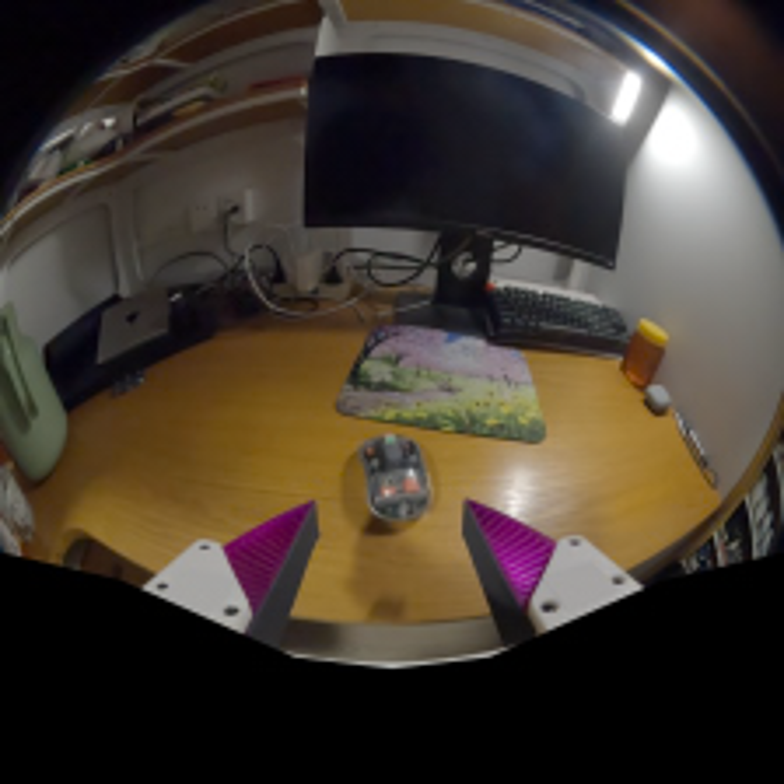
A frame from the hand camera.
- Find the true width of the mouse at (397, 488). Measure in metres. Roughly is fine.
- approximately 0.06 m
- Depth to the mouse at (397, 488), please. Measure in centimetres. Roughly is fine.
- approximately 26 cm
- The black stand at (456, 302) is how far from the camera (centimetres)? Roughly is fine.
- approximately 59 cm
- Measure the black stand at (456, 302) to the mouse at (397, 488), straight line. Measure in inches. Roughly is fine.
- approximately 17 in
